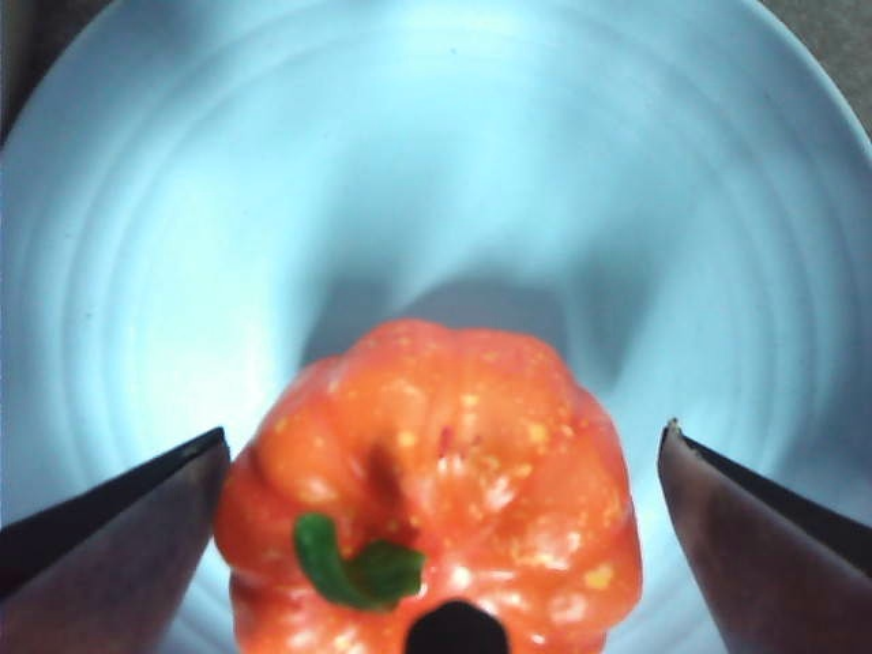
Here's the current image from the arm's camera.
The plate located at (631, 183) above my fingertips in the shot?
Yes.
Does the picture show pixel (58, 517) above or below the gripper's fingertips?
Below.
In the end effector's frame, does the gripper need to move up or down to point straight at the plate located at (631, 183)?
Up.
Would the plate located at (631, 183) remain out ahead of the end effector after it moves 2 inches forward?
No.
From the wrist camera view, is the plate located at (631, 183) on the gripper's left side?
No.
